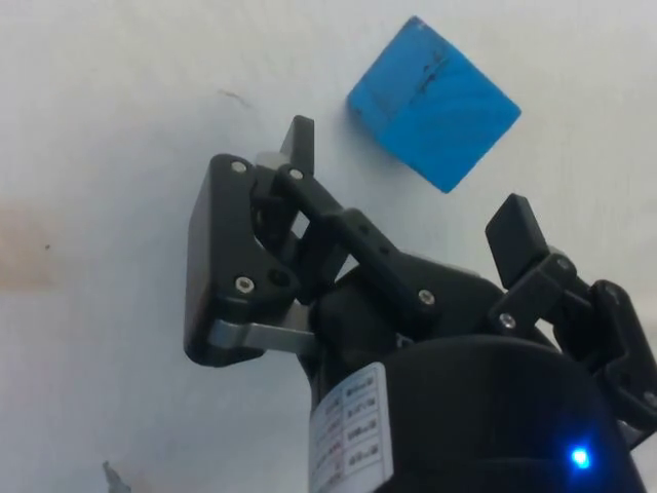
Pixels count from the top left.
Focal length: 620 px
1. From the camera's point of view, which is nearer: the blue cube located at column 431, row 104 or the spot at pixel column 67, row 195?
The blue cube located at column 431, row 104.
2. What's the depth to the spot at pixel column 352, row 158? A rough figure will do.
323 millimeters.
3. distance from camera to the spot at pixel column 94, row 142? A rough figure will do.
289 millimeters.
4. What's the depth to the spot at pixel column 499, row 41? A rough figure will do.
306 millimeters.
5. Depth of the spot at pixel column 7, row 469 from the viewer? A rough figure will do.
389 millimeters.
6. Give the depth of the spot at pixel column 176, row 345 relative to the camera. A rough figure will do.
365 millimeters.
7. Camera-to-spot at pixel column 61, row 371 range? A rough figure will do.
357 millimeters.
